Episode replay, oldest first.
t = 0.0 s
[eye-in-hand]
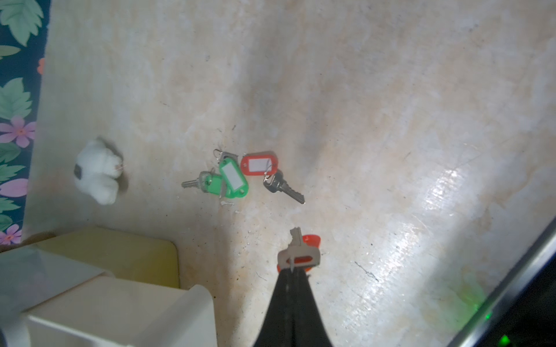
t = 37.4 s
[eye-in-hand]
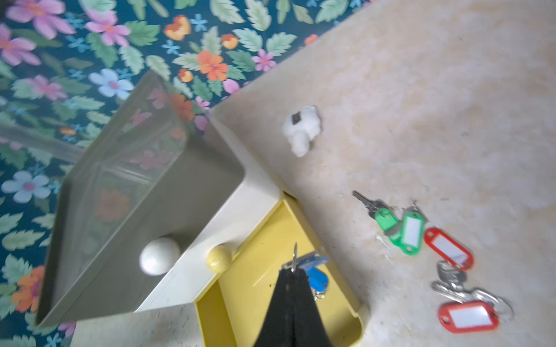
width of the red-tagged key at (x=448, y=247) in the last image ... 2.3 centimeters.
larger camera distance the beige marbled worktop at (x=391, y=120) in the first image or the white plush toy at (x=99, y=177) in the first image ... The white plush toy.
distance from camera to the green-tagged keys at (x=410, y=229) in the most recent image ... 23.7 centimeters.
